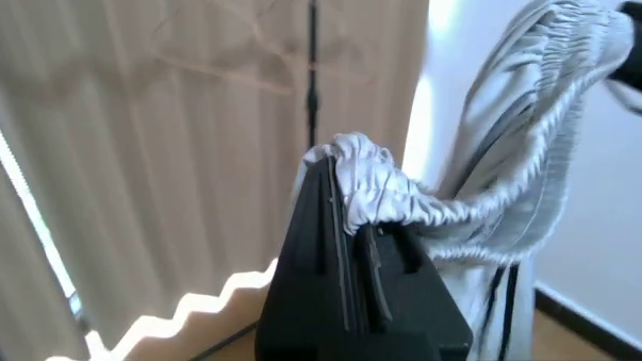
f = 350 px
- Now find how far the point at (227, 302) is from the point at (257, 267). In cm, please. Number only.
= 16.7
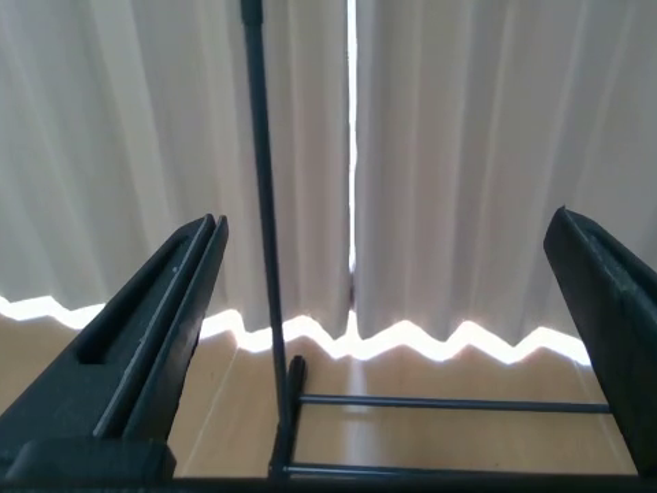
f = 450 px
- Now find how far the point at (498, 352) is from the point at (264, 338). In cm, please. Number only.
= 57.7
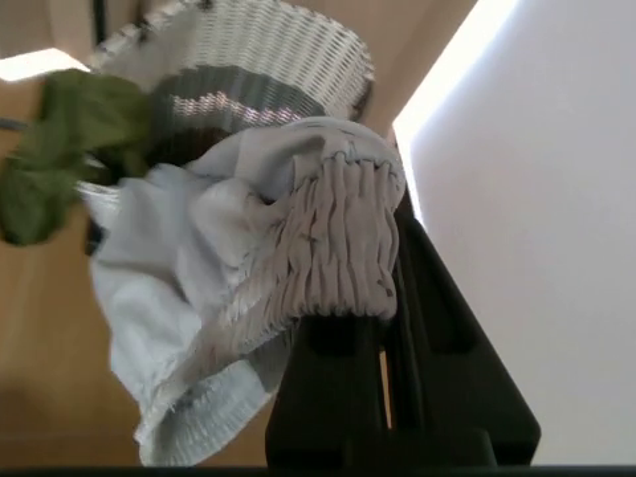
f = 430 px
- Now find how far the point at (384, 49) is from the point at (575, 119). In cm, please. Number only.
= 53.5
